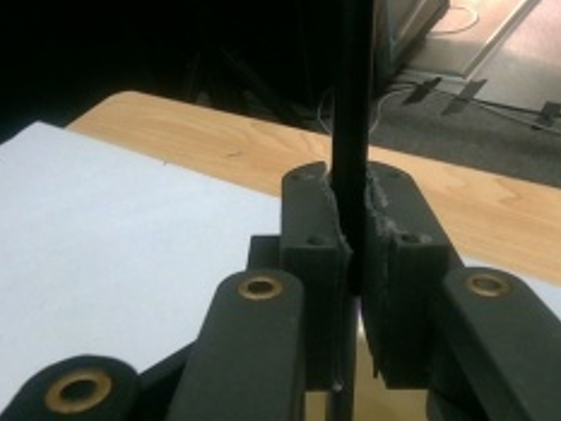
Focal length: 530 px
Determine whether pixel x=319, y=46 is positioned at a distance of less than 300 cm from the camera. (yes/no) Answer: Yes.
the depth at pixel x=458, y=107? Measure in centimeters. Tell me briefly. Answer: 154.1 cm from the camera.
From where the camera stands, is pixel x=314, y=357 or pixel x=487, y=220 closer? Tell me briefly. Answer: Pixel x=314, y=357 is the nearer one.
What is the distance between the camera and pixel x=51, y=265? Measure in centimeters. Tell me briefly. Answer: It's 38.4 cm away.
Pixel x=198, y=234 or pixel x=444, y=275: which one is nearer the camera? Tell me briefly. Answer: Pixel x=444, y=275.
